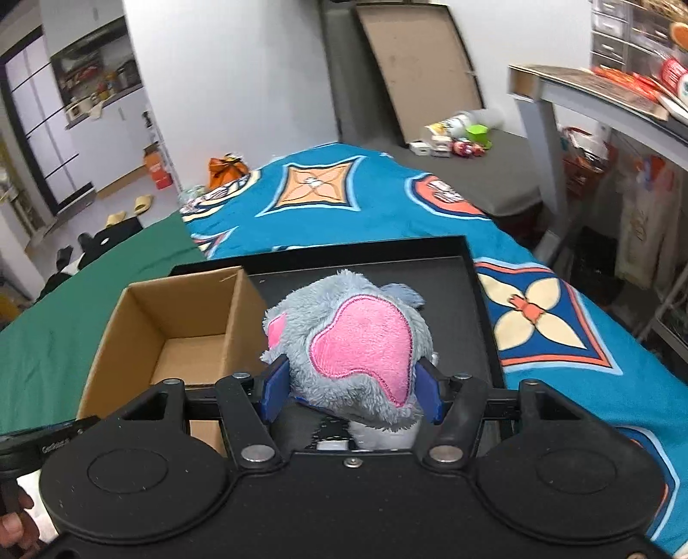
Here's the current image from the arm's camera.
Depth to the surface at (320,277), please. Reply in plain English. Along the camera's viewing axis, the surface at (320,277) is 39.6cm out.
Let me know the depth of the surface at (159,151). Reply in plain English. The surface at (159,151) appears at a camera distance of 168.0cm.
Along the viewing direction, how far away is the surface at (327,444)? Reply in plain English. From the lens, the surface at (327,444) is about 24.2cm away.
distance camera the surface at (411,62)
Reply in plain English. The surface at (411,62) appears at a camera distance of 68.8cm.
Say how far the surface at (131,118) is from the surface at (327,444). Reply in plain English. The 3D distance between the surface at (131,118) and the surface at (327,444) comes to 271.4cm.
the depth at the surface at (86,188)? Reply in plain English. The surface at (86,188) sits 218.2cm from the camera.
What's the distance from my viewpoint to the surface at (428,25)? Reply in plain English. The surface at (428,25) is at a depth of 67.3cm.
